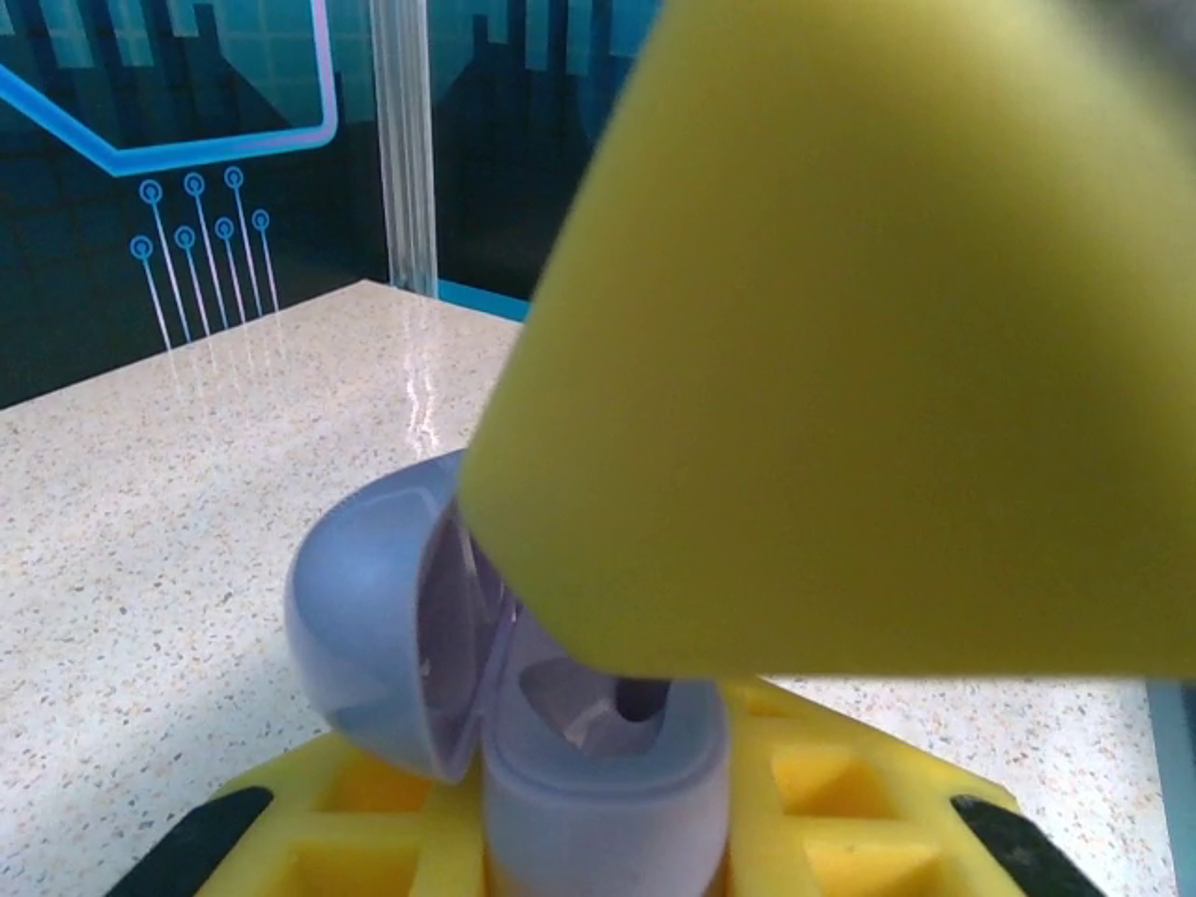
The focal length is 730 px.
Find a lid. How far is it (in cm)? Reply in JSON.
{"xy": [400, 615], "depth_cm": 5.2}
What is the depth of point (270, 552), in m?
0.397
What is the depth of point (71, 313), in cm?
52.8
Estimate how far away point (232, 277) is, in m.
0.635
